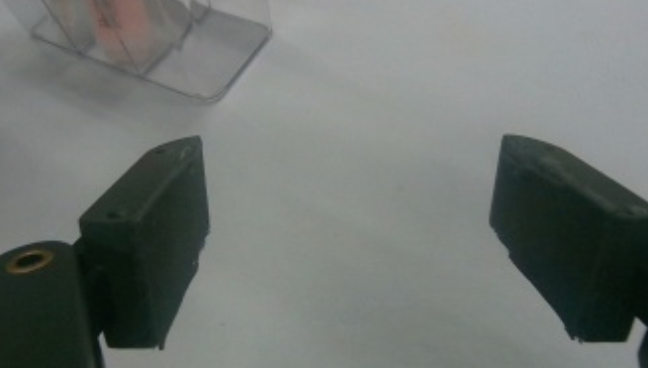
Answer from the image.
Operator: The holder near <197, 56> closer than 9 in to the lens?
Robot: Yes.
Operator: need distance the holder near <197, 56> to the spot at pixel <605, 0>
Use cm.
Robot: Approx. 21.3 cm.
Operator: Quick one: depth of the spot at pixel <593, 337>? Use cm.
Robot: Approx. 7.4 cm.
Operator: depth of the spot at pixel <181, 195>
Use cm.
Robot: Approx. 8.5 cm.
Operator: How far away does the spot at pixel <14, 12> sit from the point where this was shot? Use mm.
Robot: Approx. 215 mm.
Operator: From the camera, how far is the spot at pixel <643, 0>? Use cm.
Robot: Approx. 22.5 cm.
